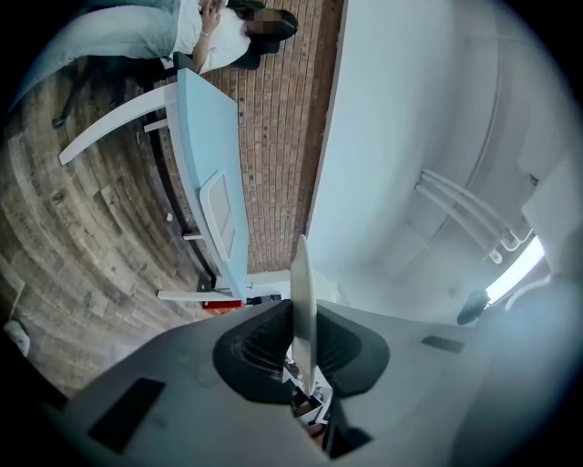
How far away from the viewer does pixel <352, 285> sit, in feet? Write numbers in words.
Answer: Eight feet.
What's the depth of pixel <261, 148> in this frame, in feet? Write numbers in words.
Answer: Three feet.
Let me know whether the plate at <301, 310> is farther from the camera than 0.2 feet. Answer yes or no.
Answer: Yes.
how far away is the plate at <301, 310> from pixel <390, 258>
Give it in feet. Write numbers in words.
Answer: Nine feet.
